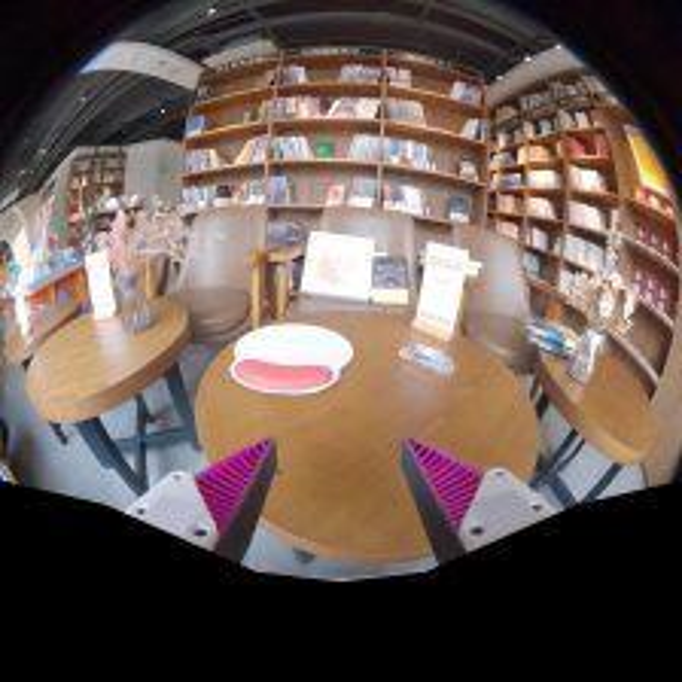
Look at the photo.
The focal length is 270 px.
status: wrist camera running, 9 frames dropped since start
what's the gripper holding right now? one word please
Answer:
nothing
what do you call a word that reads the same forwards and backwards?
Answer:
it's called a palindrome, like "level".
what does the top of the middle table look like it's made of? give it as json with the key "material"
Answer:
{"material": "wood"}
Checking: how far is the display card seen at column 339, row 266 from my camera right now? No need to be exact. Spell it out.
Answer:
one hundred fifteen centimetres
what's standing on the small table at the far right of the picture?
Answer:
a clear vase of dried flowers
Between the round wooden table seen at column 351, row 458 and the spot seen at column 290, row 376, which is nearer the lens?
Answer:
the round wooden table
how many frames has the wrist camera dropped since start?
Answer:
9 frames
